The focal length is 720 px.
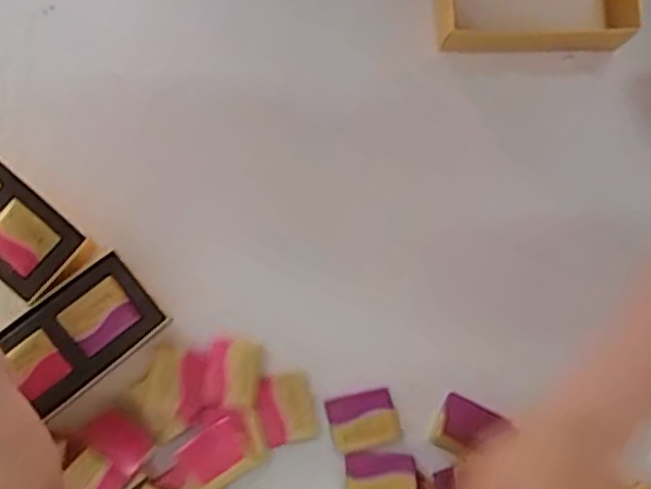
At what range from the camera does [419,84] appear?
51.6 cm

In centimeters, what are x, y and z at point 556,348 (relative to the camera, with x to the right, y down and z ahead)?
(15.4, 7.2, 52.5)

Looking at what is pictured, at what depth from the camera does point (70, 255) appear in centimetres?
40.2

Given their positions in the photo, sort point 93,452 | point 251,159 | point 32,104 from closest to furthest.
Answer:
point 93,452 → point 32,104 → point 251,159

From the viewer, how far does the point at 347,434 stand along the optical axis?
42.9 cm

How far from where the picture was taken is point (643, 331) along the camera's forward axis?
0.38 m

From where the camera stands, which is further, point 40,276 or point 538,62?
point 538,62

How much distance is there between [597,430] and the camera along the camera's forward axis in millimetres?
366

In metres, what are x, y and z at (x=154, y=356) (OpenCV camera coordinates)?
(-0.104, 0.068, 0.421)

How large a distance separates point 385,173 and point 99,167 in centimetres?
20.0

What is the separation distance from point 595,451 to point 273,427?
0.544 ft

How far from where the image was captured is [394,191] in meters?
0.52

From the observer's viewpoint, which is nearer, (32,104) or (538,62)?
(32,104)

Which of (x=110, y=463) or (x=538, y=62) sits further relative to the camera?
(x=538, y=62)

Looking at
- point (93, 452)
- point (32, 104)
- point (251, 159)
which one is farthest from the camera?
point (251, 159)

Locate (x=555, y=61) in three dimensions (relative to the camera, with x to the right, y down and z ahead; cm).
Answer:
(14.6, -11.9, 50.4)

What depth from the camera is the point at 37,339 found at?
0.39 m

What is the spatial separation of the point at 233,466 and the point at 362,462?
7.5 centimetres

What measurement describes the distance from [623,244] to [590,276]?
29 mm

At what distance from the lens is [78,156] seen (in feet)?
1.50

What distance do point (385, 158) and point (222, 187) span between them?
0.12 m

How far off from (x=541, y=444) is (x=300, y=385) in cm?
13.3

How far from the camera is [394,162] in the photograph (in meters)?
0.52
